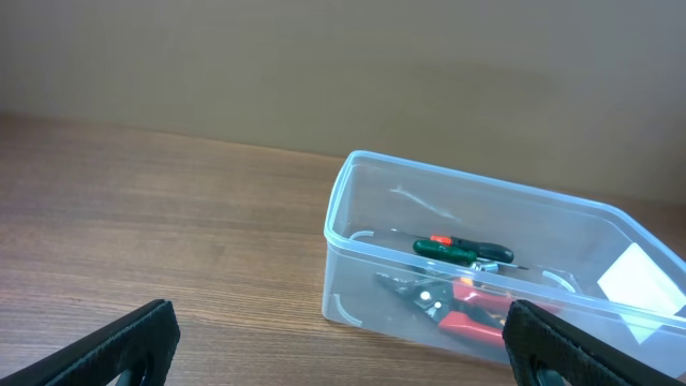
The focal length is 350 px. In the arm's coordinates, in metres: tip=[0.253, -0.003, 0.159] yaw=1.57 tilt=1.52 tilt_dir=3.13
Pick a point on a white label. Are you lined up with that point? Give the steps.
White label: pixel (634, 272)
Where the gripper would land if lowered straight down: below the picture
Gap right in the picture ≈ 0.321 m
Gap up in the picture ≈ 0.199 m
Picture right, in the arm's axes = (cos(yaw), sin(yaw)) = (cos(1.57), sin(1.57)) = (0.001, 1.000)
Picture up, in the arm's axes = (-sin(yaw), cos(yaw)) = (-1.000, 0.001)
Move = gap right × picture right + gap up × picture up = 0.321 × (0.001, 1.000) + 0.199 × (-1.000, 0.001) = (-0.199, 0.321) m
New position = tip + move = (0.253, -0.003) + (-0.199, 0.321) = (0.054, 0.318) m
Distance to move = √((-0.199)² + 0.321²) = 0.378 m
Lined up (within 0.02 m)? 0.378 ≥ 0.02, so no
